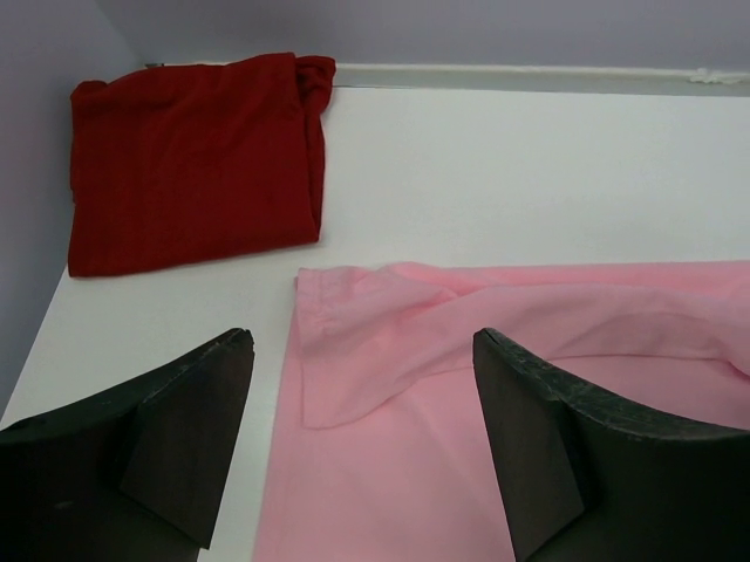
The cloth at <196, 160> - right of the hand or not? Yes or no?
No.
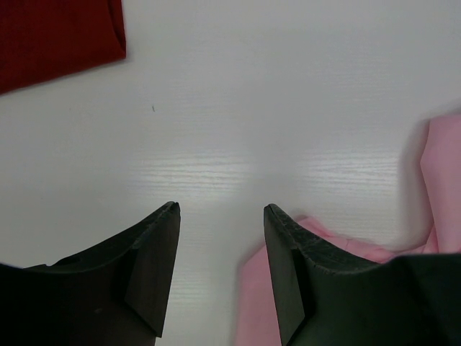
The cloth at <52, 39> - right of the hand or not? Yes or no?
No.
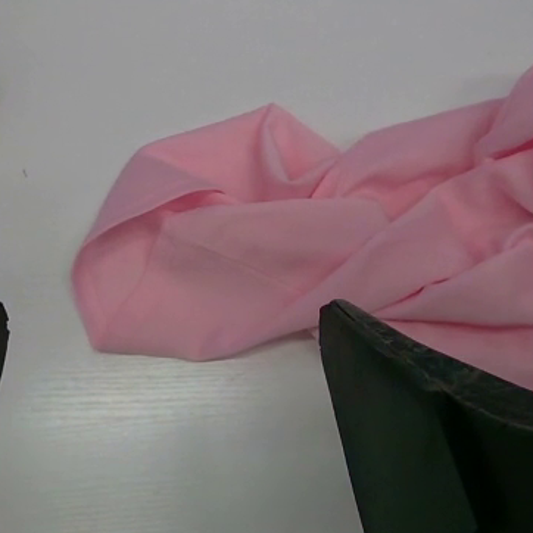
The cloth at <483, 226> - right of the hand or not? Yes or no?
Yes.
